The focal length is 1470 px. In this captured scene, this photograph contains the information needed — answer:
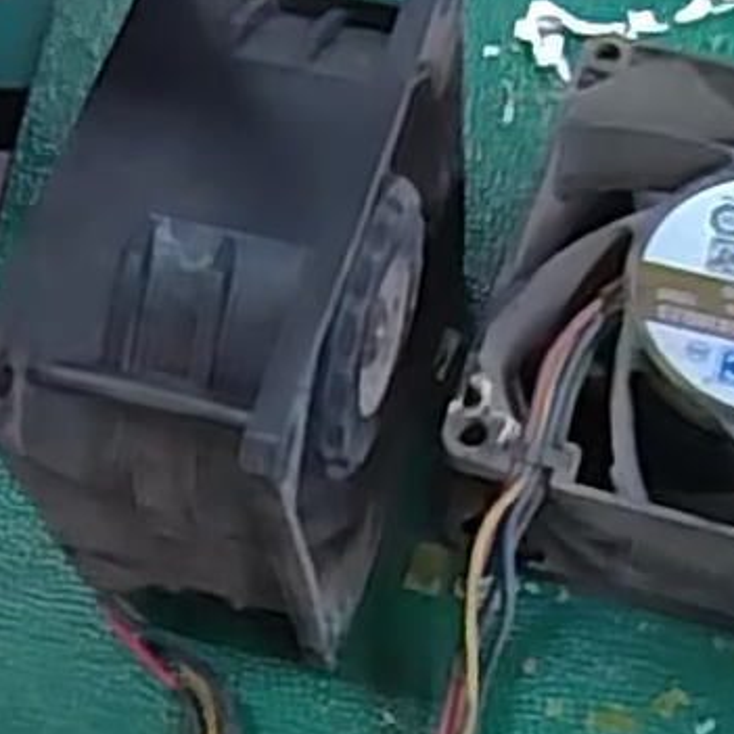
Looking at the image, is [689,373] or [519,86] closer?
[689,373]

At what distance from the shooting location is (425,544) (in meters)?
0.238

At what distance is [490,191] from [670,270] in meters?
0.067

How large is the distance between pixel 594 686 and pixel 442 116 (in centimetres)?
9.1

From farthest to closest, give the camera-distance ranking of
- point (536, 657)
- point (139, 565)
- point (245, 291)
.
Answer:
point (536, 657), point (139, 565), point (245, 291)

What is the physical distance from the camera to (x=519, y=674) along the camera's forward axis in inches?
8.94

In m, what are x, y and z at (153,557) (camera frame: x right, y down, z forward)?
(-0.029, 0.026, 0.199)

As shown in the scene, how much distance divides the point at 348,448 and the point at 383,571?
0.140ft

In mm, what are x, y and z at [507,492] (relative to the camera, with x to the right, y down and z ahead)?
(19, 17, 202)

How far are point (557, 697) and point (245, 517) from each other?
7.0 cm

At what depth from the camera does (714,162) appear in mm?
226

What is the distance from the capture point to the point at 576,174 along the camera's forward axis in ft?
0.771

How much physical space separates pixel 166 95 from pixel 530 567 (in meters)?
0.096

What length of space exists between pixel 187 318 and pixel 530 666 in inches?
3.41

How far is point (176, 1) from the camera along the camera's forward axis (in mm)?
193

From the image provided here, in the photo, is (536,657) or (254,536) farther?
(536,657)

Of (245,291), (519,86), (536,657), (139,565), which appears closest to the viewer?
(245,291)

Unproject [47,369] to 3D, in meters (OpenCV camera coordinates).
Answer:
(-0.037, 0.000, 0.174)

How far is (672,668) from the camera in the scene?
226 mm

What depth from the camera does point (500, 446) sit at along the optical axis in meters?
0.204

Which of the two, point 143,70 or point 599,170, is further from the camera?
point 599,170

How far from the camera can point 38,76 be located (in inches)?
11.24

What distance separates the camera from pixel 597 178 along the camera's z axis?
9.26 inches
